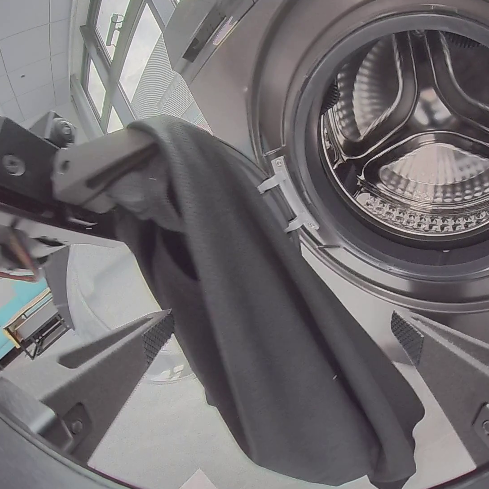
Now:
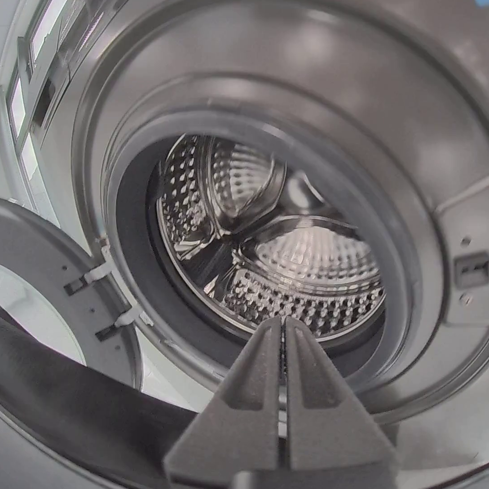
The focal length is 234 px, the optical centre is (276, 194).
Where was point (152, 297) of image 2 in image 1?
[323, 199]
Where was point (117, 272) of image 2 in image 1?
[288, 180]
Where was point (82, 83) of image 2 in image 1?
[268, 4]
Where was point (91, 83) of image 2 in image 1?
[282, 2]
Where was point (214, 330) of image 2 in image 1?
[371, 231]
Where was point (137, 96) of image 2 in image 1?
[343, 8]
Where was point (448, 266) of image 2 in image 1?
out of view
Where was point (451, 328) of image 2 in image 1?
out of view
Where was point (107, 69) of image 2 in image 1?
out of view
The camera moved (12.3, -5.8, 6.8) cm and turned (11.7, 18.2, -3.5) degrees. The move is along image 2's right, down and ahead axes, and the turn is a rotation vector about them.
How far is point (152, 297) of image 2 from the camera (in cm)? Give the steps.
Same point in image 1: (323, 199)
Lens distortion: too large to triangulate
Depth by eye: about 27.7 cm
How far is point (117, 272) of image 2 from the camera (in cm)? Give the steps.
Same point in image 1: (288, 180)
Lens distortion: too large to triangulate
Depth by eye: about 27.7 cm
